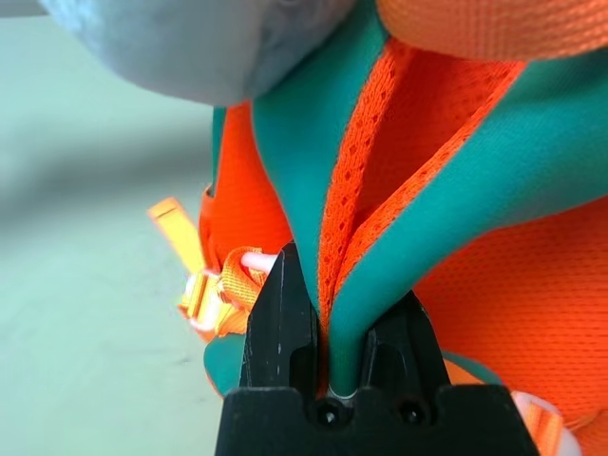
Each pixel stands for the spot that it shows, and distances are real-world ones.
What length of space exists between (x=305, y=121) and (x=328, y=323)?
4.7 cm

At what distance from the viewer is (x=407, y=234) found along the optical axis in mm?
70

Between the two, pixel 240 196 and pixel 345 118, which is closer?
pixel 345 118

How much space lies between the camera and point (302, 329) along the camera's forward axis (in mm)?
80

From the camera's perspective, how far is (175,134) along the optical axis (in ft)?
1.529

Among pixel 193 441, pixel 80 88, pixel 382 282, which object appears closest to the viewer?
pixel 382 282

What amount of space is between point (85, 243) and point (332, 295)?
1.144ft

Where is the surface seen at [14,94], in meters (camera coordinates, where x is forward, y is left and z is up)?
(0.542, 0.416, 0.196)

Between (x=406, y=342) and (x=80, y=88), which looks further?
(x=80, y=88)

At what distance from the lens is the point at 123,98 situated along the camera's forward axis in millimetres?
524

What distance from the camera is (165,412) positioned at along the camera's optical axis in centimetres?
26.1

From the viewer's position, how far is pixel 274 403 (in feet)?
0.198

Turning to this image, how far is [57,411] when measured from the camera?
263 mm

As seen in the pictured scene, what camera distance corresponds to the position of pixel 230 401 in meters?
0.062

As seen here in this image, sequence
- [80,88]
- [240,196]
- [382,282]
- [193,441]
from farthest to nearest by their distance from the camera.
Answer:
1. [80,88]
2. [193,441]
3. [240,196]
4. [382,282]

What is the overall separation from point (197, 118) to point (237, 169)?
361 millimetres

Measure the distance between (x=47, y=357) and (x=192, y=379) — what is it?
0.387 ft

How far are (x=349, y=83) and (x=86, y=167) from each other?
0.438 meters

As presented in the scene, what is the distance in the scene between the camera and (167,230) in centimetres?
35.8

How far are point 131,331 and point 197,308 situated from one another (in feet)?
0.469

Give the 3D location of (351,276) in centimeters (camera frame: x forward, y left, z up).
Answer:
(7.7, -1.1, -1.0)

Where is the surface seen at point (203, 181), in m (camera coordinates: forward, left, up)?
(0.410, 0.104, 0.050)

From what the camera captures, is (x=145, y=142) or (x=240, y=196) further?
(x=145, y=142)
